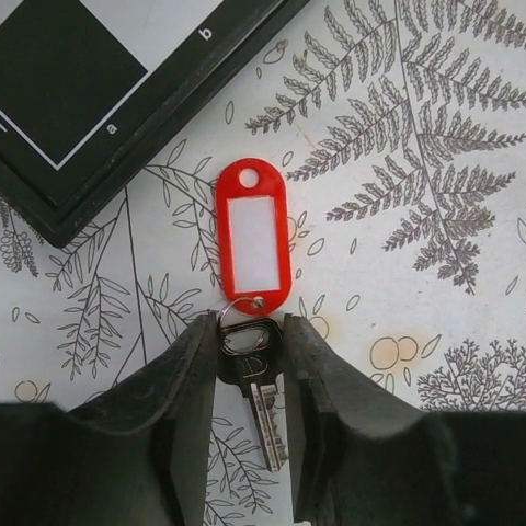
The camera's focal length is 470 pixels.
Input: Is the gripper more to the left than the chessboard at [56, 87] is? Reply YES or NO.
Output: NO.
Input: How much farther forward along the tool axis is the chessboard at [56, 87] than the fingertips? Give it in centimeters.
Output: I'd say 3.4 centimeters.
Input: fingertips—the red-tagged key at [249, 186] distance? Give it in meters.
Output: Something like 0.044 meters.
